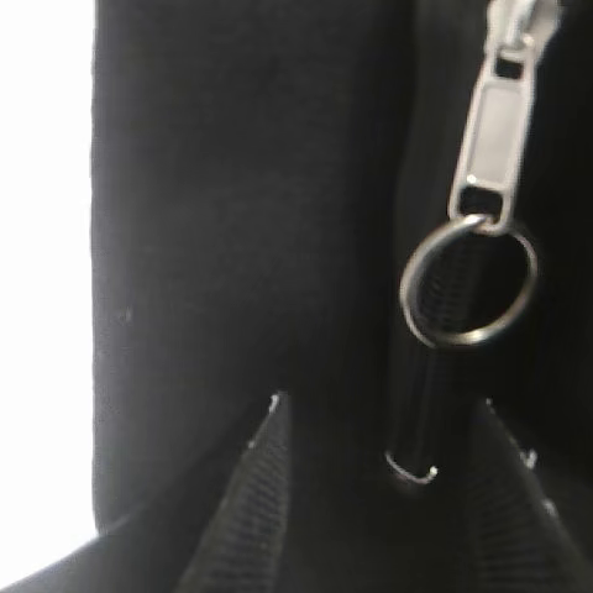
To aim directly at the black bag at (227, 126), the end effector must shift, in its own camera frame, up.
